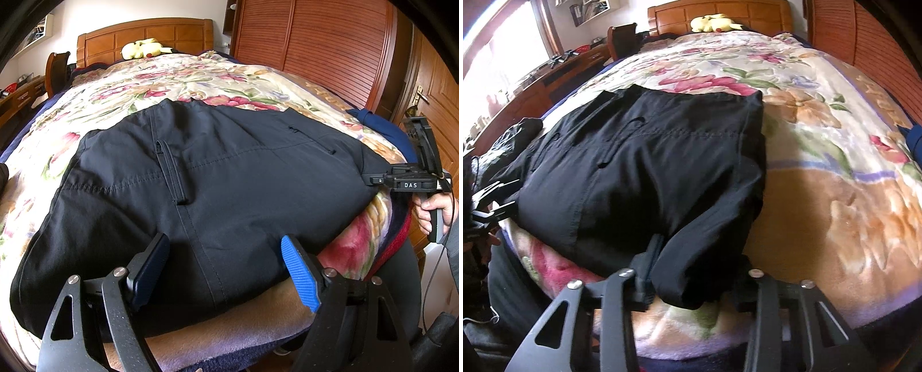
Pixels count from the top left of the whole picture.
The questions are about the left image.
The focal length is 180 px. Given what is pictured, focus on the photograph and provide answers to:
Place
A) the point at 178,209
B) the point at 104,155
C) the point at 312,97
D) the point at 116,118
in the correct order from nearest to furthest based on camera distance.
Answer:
the point at 178,209, the point at 104,155, the point at 116,118, the point at 312,97

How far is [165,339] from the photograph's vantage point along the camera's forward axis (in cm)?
8.2

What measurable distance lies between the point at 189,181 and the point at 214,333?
120 mm

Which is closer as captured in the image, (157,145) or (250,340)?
(250,340)

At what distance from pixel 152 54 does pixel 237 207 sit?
162.1cm

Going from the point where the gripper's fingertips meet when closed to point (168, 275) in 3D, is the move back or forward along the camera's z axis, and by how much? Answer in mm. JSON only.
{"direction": "back", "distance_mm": 30}

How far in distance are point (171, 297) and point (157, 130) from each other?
0.182m

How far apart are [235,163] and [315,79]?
1005 mm

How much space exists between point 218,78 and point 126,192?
69.0cm

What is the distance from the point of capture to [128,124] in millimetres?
202

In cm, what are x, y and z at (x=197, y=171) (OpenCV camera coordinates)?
(-2.4, -1.9, 15.8)

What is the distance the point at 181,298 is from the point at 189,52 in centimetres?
191.9

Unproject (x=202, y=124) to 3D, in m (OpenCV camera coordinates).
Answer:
(-0.027, -0.088, 0.214)

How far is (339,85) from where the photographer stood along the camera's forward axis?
2.134 feet

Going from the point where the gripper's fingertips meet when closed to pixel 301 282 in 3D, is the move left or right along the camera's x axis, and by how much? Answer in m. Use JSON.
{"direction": "right", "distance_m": 0.040}

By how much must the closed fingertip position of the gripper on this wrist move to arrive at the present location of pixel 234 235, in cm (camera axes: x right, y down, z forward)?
(0.7, -0.6, -1.1)

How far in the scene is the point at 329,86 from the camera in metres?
0.708

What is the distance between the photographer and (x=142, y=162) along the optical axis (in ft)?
0.519

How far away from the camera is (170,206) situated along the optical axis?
0.133 metres

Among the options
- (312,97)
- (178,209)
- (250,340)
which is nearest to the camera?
(250,340)

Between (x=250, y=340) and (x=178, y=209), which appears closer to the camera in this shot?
(x=250, y=340)

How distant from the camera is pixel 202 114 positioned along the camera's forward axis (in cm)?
23.3

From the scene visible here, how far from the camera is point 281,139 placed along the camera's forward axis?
20.6cm

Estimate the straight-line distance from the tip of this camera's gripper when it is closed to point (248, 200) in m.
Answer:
0.037

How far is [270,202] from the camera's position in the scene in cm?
13.9

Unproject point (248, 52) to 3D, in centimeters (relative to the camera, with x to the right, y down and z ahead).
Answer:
(20.1, -119.4, 114.2)
